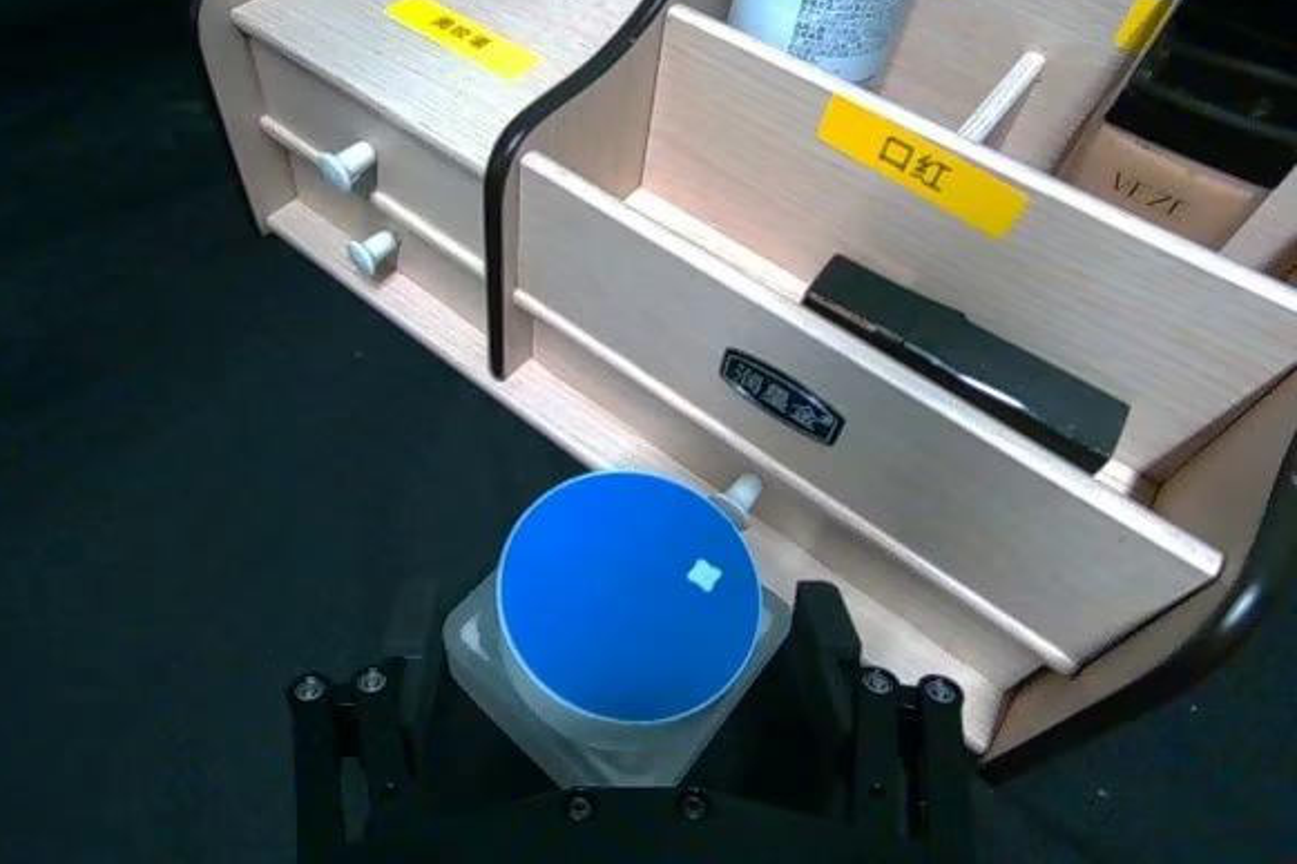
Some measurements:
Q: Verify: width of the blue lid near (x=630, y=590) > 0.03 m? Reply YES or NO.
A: YES
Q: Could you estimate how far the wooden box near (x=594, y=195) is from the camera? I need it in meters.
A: 0.20 m
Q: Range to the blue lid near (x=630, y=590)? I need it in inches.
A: 7 in
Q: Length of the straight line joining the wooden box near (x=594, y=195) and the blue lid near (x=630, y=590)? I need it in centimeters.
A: 9 cm
